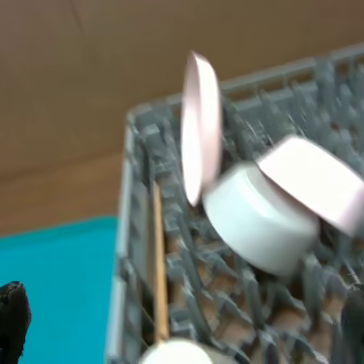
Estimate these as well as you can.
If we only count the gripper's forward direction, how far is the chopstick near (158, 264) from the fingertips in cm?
24.3
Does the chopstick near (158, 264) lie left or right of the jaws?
left
